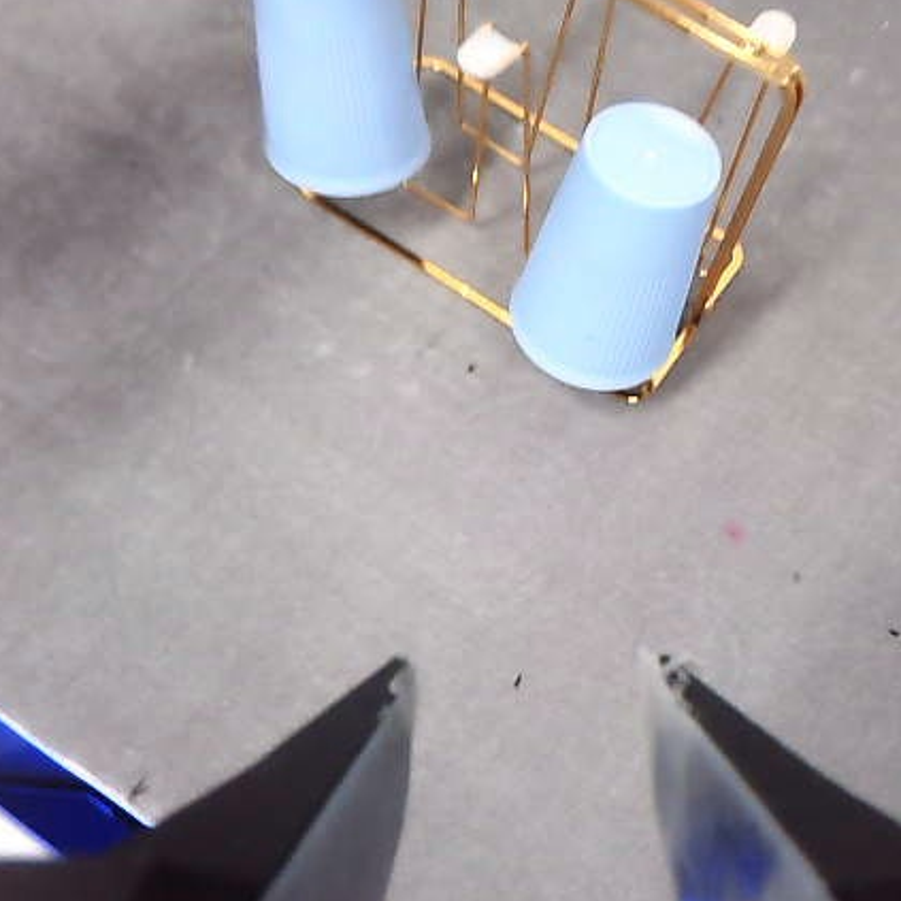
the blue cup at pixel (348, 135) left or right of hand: left
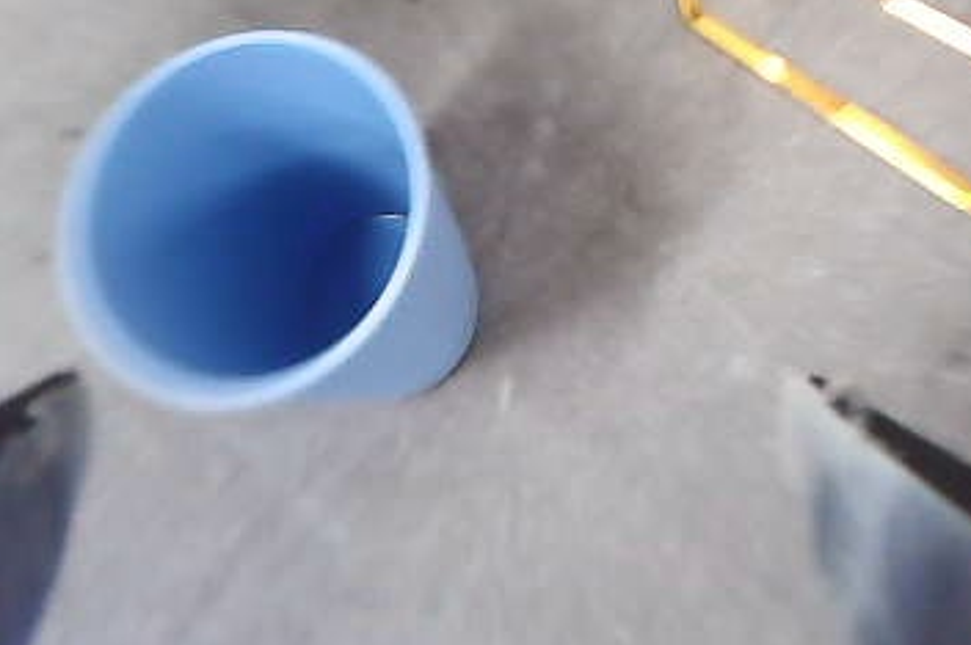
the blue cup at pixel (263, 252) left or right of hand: left
